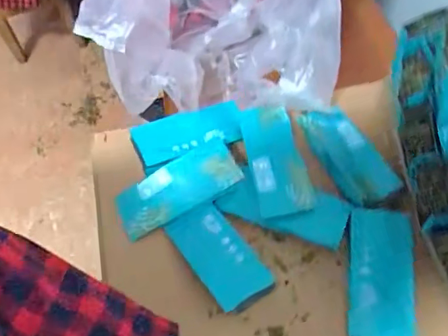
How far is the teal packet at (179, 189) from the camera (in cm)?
49.8
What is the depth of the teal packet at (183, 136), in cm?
52.5
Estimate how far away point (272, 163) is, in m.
0.492
